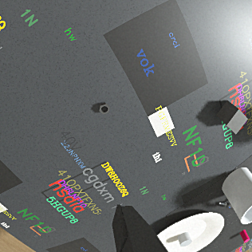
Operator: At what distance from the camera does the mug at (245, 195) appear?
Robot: 0.371m
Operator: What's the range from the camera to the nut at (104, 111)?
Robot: 0.292m
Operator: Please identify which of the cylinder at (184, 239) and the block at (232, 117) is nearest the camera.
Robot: the block
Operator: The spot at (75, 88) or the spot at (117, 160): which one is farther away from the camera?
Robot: the spot at (117, 160)
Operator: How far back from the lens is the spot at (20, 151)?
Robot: 0.296m
